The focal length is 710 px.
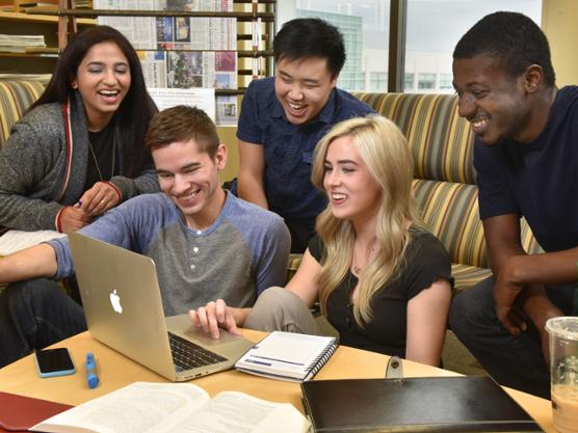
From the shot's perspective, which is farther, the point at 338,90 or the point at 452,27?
the point at 452,27

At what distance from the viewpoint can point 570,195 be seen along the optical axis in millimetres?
1648

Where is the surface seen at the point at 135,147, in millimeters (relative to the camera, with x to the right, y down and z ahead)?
(-525, -235, 2436)

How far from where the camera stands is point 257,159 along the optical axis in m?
2.57

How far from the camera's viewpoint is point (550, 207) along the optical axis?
1667 mm

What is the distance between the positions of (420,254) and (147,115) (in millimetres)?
1224

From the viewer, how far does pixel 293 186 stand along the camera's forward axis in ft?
8.12

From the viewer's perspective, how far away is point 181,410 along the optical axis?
1067 mm

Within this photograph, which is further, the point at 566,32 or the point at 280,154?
the point at 566,32

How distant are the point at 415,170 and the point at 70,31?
180cm

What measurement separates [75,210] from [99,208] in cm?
7

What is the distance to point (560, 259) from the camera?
155 centimetres

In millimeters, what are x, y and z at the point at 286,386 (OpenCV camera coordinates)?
(-4, 296, 1226)

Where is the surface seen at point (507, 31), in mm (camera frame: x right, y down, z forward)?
(498, -421, 1589)

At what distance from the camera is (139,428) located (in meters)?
1.01

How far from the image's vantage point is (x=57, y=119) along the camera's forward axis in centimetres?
230

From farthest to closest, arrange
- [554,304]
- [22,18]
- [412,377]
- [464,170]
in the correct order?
[22,18]
[464,170]
[554,304]
[412,377]

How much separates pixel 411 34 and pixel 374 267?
3.18 m

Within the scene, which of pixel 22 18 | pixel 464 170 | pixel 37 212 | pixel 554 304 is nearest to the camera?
pixel 554 304

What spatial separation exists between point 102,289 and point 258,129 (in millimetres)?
1302

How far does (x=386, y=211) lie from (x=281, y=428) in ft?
2.70

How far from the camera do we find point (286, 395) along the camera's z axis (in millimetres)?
1191

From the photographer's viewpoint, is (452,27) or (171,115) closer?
(171,115)
